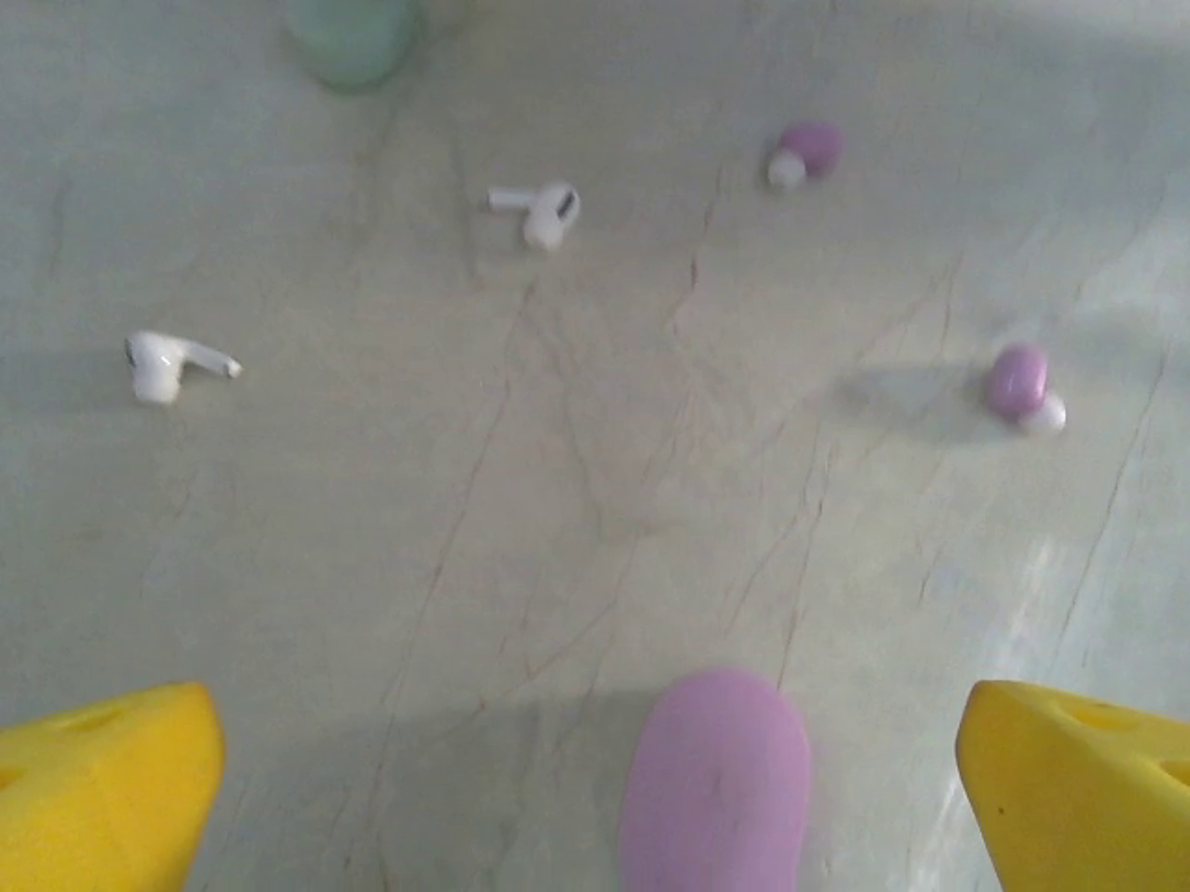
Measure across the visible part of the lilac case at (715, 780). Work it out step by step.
True size ≈ 4.7 cm
Edges: (627, 780), (809, 780)
Apparent size = 809 - 627 = 182 px
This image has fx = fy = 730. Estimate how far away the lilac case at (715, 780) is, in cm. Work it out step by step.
Distance = focal length · true size / apparent size = 730 · 4.7 / 182 = 18.9 cm
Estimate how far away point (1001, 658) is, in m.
0.197
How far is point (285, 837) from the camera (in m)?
0.185
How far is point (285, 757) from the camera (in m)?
0.192
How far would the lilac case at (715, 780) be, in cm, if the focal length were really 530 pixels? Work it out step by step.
Distance = focal length · true size / apparent size = 530 · 4.7 / 182 = 13.7 cm
